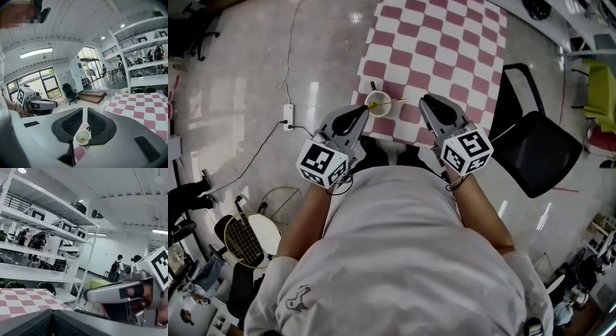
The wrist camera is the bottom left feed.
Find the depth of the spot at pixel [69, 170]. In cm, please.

223.8 cm

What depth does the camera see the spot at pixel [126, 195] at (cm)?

284.6 cm

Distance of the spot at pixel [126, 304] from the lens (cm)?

24.9 cm

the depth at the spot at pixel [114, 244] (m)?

5.951 m

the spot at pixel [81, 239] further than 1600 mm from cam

Yes

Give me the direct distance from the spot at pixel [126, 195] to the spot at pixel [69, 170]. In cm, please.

153.8 cm

